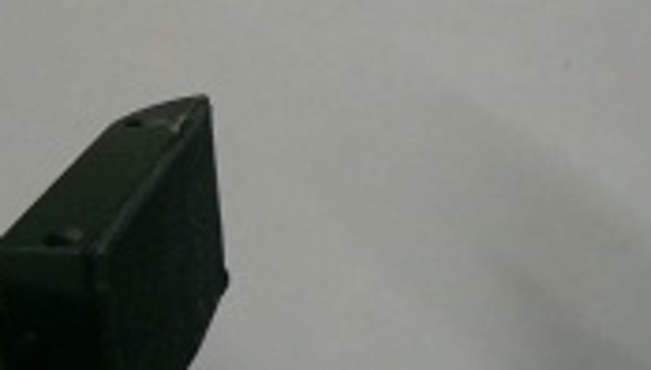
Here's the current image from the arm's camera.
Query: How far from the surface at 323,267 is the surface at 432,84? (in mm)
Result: 51 mm
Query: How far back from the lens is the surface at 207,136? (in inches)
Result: 4.0 in
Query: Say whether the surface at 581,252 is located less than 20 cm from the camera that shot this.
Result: yes
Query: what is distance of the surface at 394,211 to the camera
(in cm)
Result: 18.0 cm
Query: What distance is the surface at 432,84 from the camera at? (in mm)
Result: 194 mm
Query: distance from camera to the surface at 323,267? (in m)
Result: 0.180 m
